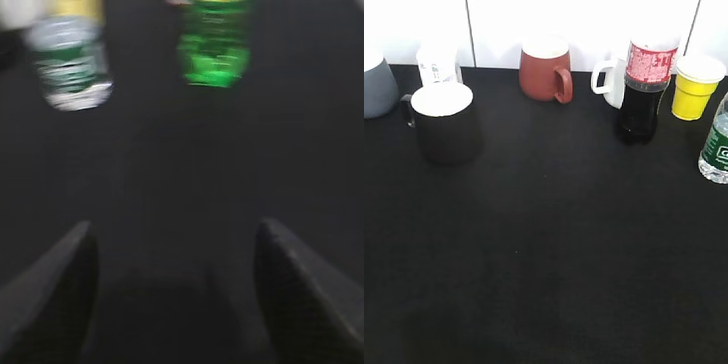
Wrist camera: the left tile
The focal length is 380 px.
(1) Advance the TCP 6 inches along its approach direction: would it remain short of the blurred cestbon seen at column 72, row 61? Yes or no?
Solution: Yes.
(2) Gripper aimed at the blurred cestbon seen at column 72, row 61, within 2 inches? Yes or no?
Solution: No.
